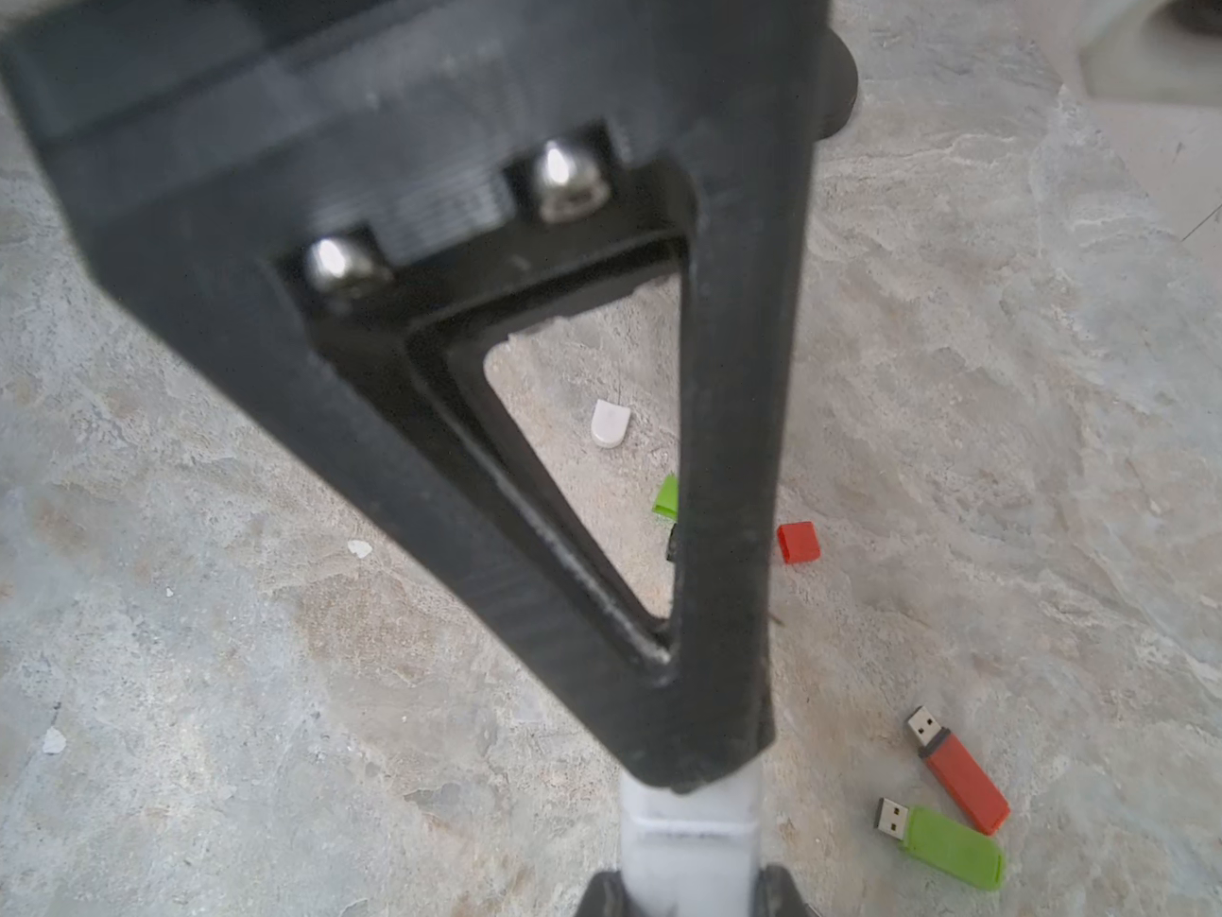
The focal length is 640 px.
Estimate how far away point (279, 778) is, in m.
0.228
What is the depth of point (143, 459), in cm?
26.1
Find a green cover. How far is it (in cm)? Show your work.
Position in the image: (942, 840)
Opposite edges: (907, 826), (1004, 872)
Apparent size = √((1004 − 907)² + (872 − 826)²) = 107 px
Physical size ≈ 4.5 cm
Distance from the camera = focal length × physical size / apparent size = 640 × 4.5 / 107 = 26.9 cm
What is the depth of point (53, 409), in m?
0.261
